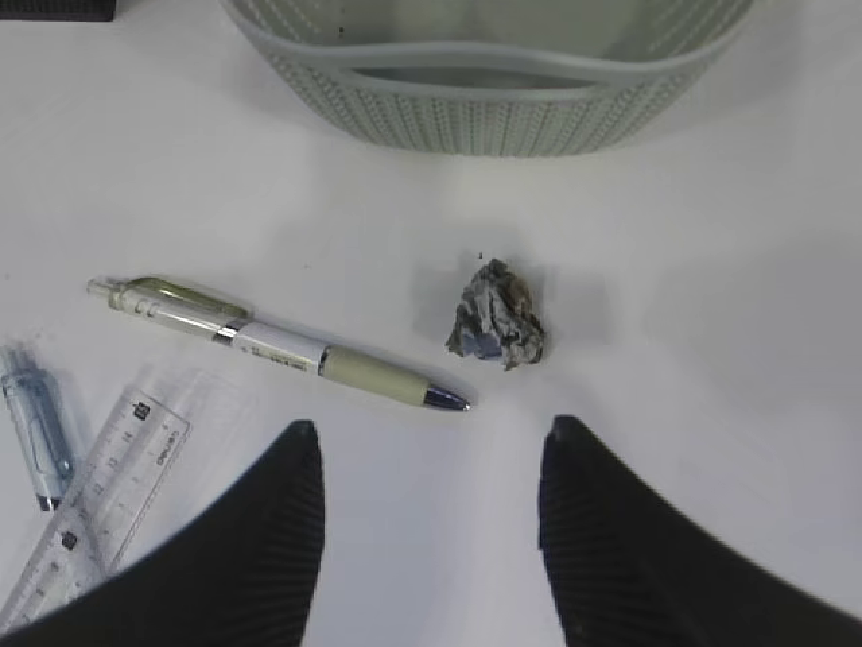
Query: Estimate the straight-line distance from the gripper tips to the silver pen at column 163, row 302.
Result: 6.3 in.
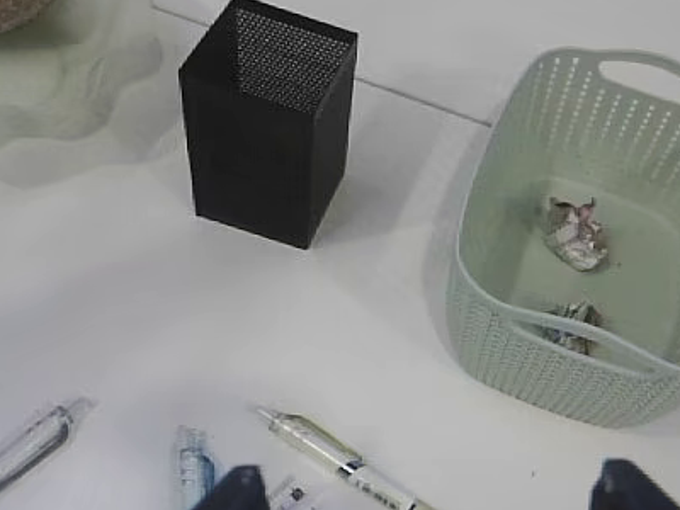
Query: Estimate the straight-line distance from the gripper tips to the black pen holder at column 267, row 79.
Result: 16.5 in.
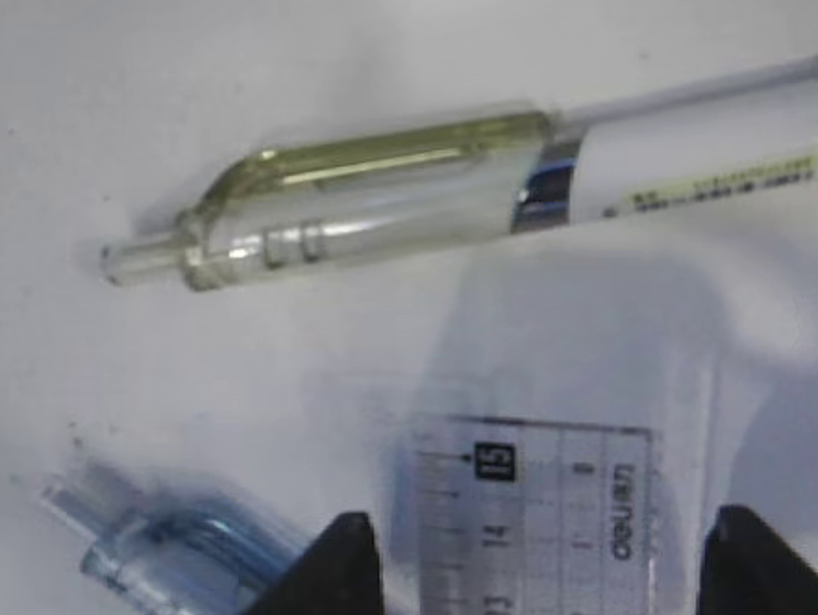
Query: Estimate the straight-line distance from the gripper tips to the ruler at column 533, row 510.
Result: 0.5 in.
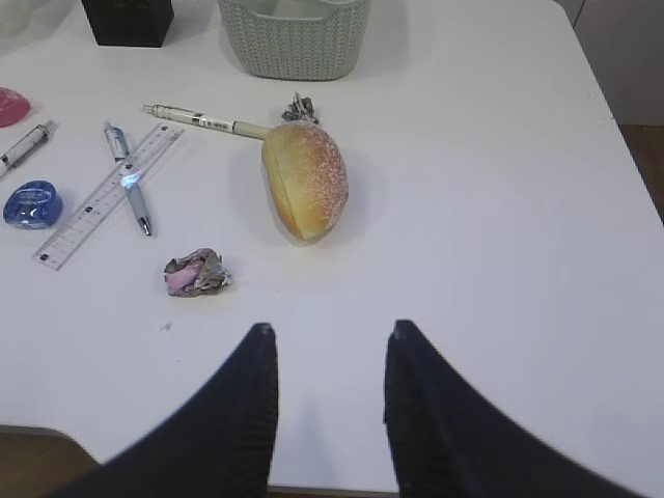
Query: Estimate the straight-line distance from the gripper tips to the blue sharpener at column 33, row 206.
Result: 14.5 in.
